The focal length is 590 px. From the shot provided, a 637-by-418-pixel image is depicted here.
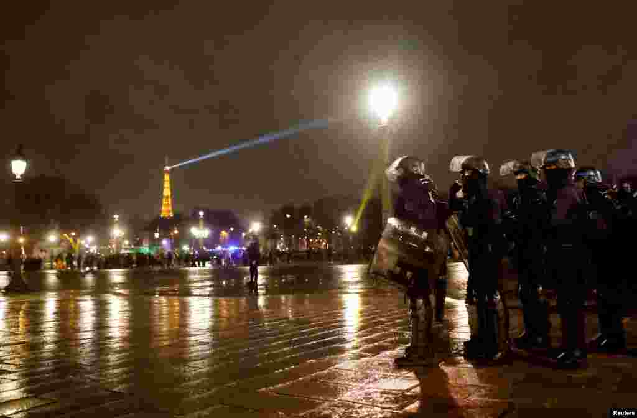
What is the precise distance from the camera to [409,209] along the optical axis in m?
5.57

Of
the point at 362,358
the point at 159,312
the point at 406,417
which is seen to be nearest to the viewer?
the point at 406,417

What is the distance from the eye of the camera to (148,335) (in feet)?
26.9

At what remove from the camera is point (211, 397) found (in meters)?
4.55

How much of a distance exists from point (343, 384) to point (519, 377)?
59.1 inches

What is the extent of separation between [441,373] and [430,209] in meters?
1.50

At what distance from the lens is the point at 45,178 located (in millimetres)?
62969

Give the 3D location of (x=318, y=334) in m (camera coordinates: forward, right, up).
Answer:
(7.88, 0.00, -1.69)

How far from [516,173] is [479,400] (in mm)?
2866

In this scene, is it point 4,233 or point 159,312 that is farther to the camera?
point 4,233

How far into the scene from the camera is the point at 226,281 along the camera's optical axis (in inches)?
995

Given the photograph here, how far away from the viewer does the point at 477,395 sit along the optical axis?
4371 mm

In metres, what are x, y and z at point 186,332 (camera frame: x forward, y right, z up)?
(8.45, -1.91, -1.78)

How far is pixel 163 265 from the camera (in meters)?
56.1

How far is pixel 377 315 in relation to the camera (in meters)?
10.2

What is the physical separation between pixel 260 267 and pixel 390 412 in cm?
4592

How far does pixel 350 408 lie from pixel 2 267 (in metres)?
64.3

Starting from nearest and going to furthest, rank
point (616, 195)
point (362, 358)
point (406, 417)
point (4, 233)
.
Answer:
point (406, 417)
point (362, 358)
point (616, 195)
point (4, 233)

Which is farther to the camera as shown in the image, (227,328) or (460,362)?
(227,328)

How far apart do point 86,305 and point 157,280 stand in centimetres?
1441

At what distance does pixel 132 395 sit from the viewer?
472 cm

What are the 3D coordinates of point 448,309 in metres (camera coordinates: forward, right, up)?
(10.91, 2.43, -1.87)

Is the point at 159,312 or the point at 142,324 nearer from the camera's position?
the point at 142,324
